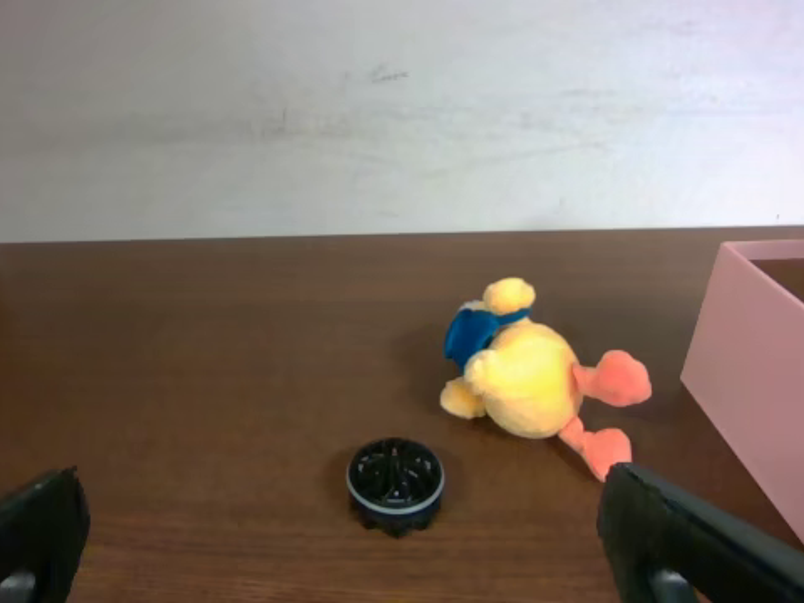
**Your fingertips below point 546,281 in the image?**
Yes.

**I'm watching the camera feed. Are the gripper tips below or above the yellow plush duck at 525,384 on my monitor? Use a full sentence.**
In the 2D image, the gripper tips are below the yellow plush duck at 525,384.

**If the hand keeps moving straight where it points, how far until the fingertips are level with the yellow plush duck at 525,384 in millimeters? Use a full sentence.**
The fingertips would draw even with the yellow plush duck at 525,384 after a forward move of 183 mm.

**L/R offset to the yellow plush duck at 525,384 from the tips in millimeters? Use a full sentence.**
The lateral move that lines the hand up with the yellow plush duck at 525,384 is 100 mm right.

